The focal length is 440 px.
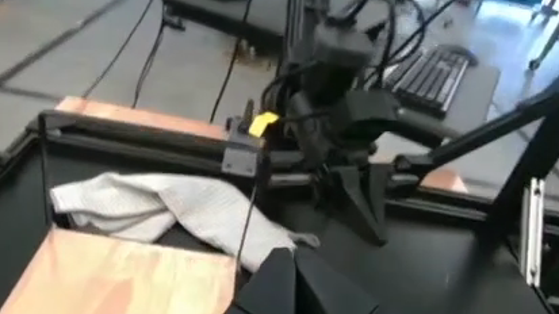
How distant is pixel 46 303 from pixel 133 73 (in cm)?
281.4

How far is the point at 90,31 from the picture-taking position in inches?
137.83

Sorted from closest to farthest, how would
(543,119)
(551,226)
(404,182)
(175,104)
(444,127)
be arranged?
1. (404,182)
2. (543,119)
3. (551,226)
4. (444,127)
5. (175,104)

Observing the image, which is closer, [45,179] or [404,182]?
[404,182]

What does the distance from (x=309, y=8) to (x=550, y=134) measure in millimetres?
372

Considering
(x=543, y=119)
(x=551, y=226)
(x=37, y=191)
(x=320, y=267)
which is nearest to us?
(x=320, y=267)

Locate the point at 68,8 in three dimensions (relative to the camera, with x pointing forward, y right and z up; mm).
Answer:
(3857, -1867, 1303)

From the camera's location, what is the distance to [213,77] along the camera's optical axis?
10.159 ft

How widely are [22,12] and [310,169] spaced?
3.98 meters

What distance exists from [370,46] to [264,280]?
1.309ft

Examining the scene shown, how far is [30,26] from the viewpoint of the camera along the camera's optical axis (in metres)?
3.35

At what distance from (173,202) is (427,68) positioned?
72.6 centimetres

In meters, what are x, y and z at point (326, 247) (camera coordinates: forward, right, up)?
(0.581, 0.062, -0.121)

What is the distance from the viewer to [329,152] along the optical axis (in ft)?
1.41

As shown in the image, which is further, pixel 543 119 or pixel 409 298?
pixel 543 119

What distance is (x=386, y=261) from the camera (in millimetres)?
581

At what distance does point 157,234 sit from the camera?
0.52m

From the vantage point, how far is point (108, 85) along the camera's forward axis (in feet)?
9.02

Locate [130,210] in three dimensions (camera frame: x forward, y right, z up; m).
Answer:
(0.542, -0.190, -0.068)

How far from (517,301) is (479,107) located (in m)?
0.48

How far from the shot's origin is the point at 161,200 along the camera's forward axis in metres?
0.57

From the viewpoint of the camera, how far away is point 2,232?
47.8 centimetres

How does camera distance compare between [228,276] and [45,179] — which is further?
[45,179]
